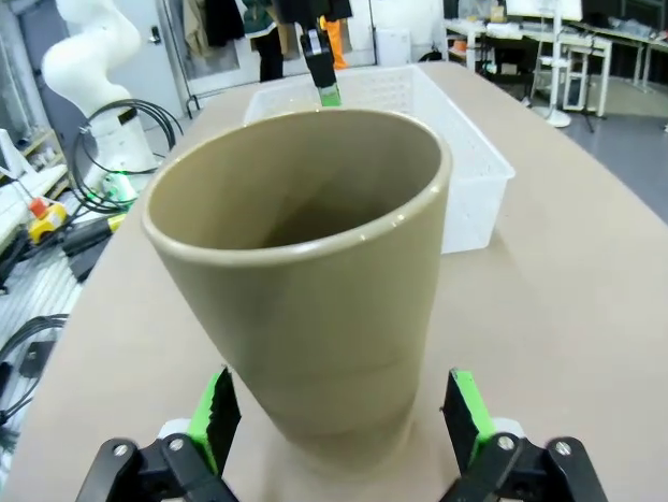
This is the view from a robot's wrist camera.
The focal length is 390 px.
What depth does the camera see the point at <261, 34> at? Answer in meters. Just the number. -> 2.95
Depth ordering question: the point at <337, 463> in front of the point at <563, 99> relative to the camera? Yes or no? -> Yes.
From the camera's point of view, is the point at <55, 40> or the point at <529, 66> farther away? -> point at <55, 40>
